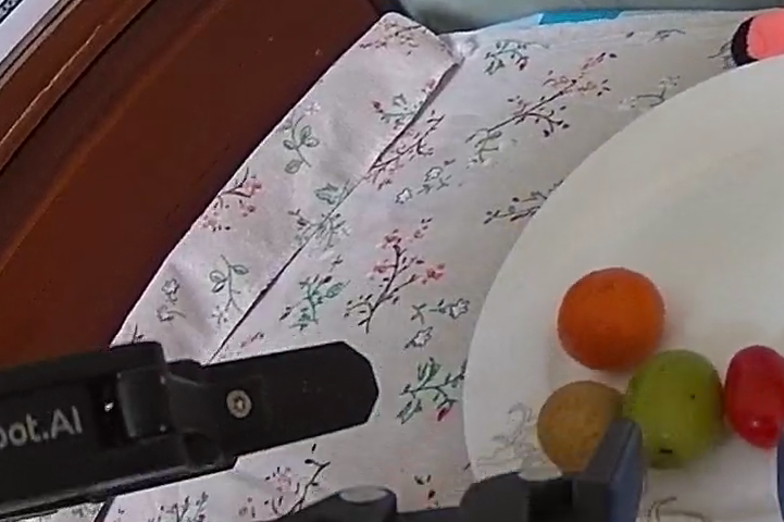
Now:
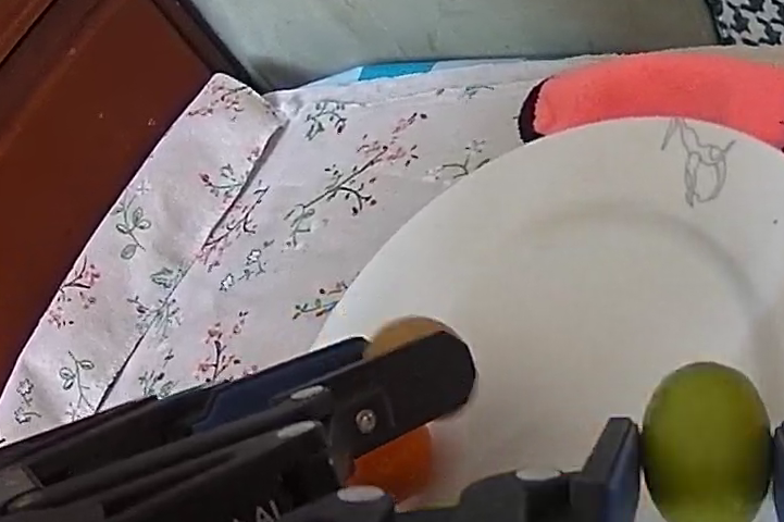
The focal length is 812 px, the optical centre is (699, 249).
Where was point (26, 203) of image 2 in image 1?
[188, 112]
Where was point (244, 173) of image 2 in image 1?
[417, 103]
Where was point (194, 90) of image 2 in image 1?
[363, 27]
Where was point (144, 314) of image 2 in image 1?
[304, 227]
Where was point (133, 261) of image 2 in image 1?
[297, 176]
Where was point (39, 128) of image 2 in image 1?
[209, 42]
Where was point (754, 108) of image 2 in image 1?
out of view
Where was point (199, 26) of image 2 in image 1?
out of view
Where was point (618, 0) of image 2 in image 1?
out of view
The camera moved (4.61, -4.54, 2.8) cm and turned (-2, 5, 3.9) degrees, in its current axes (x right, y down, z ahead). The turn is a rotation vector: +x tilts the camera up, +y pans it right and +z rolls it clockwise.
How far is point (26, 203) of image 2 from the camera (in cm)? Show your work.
In image 1: (188, 112)
Lens distortion: too large to triangulate
Depth by eye ≈ 34.0 cm
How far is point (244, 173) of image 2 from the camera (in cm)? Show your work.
In image 1: (417, 103)
Lens distortion: too large to triangulate
Depth by eye ≈ 40.4 cm
